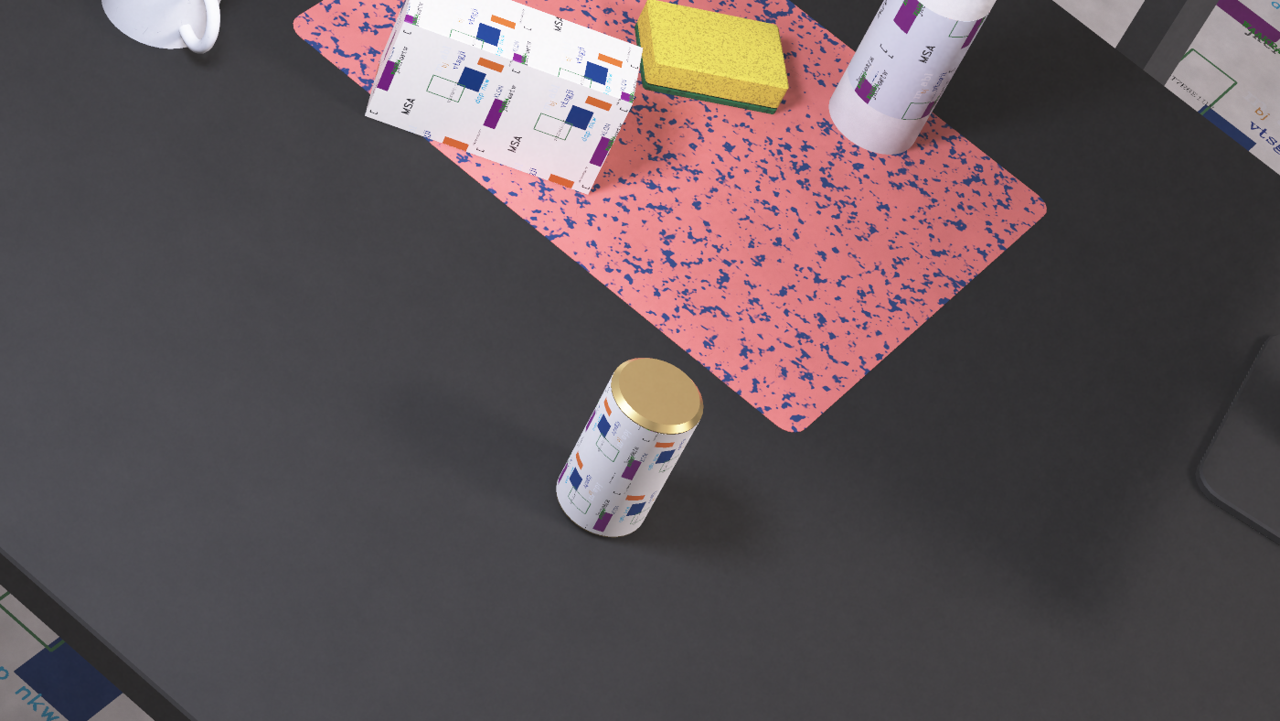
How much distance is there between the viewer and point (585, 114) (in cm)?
256.4

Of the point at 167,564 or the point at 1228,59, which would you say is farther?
the point at 1228,59

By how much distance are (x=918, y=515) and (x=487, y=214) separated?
0.39 metres

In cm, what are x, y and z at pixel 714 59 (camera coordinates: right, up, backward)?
(5.8, 23.6, -272.5)

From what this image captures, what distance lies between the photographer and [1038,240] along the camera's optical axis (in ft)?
9.09

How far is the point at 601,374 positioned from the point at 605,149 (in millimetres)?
187

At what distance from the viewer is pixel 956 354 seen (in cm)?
264.8

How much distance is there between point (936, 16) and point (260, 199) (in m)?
0.55

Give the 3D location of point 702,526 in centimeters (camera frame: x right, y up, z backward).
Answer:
(4.4, -11.6, -243.8)

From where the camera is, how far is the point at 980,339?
8.754 ft

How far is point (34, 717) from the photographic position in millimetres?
3291

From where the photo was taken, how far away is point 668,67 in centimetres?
270.5

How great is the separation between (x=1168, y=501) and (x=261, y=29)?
30.25 inches

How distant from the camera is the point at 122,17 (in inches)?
100.49

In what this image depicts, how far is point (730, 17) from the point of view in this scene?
2.77 metres

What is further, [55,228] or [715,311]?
[715,311]

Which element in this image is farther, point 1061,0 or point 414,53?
point 1061,0
